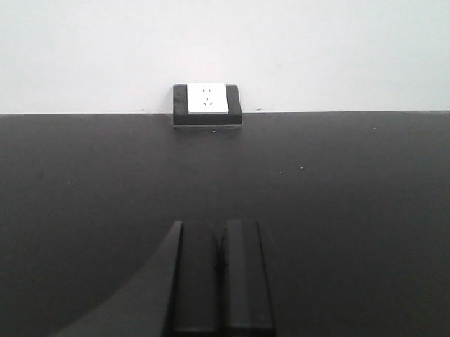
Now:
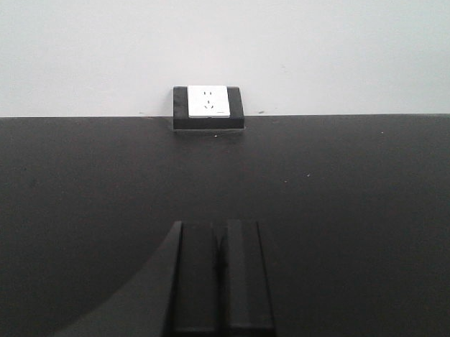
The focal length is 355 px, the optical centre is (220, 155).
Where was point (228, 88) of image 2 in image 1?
[227, 85]
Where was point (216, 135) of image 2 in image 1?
[214, 130]
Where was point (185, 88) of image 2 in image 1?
[185, 85]
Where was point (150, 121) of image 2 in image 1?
[151, 117]
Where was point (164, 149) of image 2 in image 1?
[165, 144]
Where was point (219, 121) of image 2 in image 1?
[218, 117]
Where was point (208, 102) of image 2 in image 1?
[207, 99]
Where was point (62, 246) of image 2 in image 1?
[69, 232]
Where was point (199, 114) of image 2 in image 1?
[198, 111]
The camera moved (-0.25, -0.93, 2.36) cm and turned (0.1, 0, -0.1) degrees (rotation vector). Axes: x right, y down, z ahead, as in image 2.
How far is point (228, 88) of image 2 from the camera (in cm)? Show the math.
In image 1: (227, 85)
Lens distortion: small
With the camera's turn undone = (227, 85) rotated by (-0.1, 0, 0.1) degrees = (227, 86)
Shift in y = 86 − 88 = -2 px, too small to triangulate
Estimated depth ≈ 78.5 cm
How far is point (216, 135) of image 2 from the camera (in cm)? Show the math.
In image 1: (214, 130)
Lens distortion: small
With the camera's turn undone = (214, 130) rotated by (-0.1, 0, 0.1) degrees = (214, 131)
Shift in y = 131 − 135 = -4 px, too small to triangulate
Estimated depth ≈ 70.7 cm
